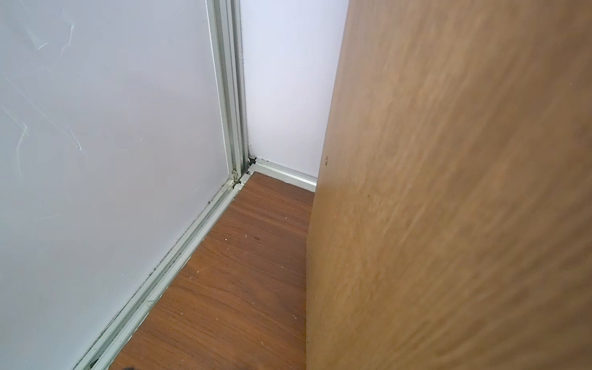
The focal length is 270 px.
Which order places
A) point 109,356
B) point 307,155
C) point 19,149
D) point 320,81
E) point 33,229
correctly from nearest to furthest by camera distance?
point 19,149
point 33,229
point 109,356
point 320,81
point 307,155

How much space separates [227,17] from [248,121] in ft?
0.491

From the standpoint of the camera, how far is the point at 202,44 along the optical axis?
0.370 metres

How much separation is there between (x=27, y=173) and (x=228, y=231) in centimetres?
24.4

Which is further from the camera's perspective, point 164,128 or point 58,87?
point 164,128

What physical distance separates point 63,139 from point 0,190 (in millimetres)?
61

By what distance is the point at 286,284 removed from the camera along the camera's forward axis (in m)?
0.354

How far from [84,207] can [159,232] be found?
0.131m

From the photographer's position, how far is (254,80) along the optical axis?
0.427m

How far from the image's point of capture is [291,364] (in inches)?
11.36

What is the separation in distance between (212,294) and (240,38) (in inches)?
13.12

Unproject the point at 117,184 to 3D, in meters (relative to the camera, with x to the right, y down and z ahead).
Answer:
(-0.211, 0.000, 0.303)

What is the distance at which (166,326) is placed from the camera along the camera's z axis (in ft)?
0.992

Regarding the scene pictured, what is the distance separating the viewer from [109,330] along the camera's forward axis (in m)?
0.314

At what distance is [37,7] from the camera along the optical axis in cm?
19.0

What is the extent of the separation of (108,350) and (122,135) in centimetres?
23.7

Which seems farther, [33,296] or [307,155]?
[307,155]

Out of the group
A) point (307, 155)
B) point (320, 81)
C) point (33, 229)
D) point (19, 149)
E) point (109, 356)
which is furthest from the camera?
point (307, 155)

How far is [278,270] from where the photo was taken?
36.8cm

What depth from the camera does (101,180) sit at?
280 mm

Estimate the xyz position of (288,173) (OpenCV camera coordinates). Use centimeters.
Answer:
(-1.6, -1.7, 49.7)

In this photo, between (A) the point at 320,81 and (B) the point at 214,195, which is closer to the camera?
(A) the point at 320,81

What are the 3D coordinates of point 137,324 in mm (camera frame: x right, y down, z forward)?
(-196, 161, 306)
